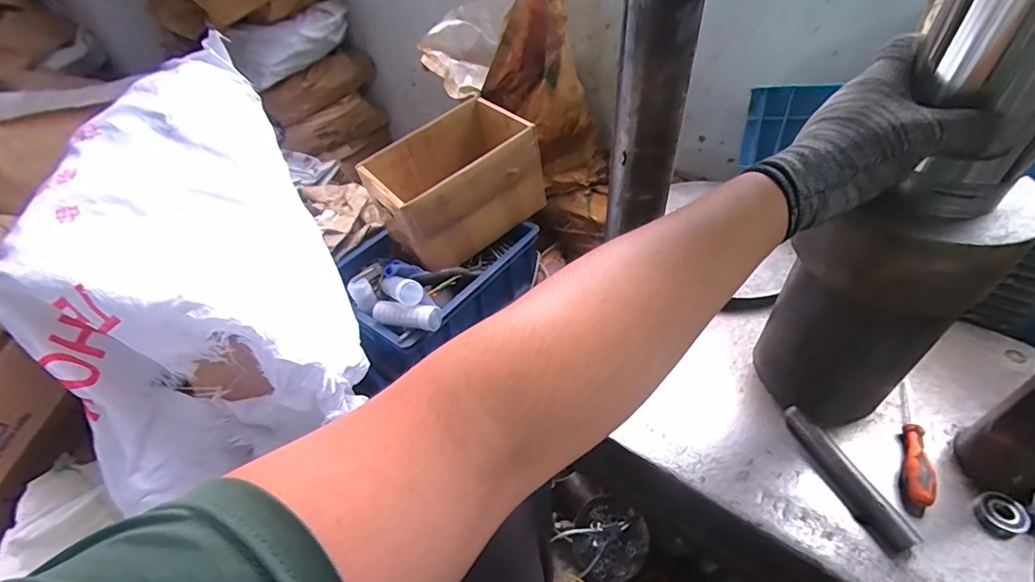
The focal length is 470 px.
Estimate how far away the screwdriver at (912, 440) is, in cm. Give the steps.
Opposite edges: (908, 380), (907, 512)
Real size across the line of sight ~ 13.1 cm
Size in pixels = sqrt((908 - 907)**2 + (512 - 380)**2) = 132 px
Distance from the camera = focal length * real size / size in pixels = 470 * 13.1 / 132 = 46.6 cm
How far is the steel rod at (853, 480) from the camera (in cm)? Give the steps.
Opposite edges: (784, 412), (911, 548)
Real size across the line of sight ~ 17.8 cm
Size in pixels = sqrt((911 - 784)**2 + (548 - 412)**2) = 186 px
Distance from the camera = focal length * real size / size in pixels = 470 * 17.8 / 186 = 45.0 cm
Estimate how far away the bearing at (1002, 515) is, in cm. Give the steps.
Opposite edges: (974, 501), (1029, 531)
Real size across the line of sight ~ 5.6 cm
Size in pixels = sqrt((1029 - 974)**2 + (531 - 501)**2) = 63 px
Distance from the camera = focal length * real size / size in pixels = 470 * 5.6 / 63 = 41.8 cm
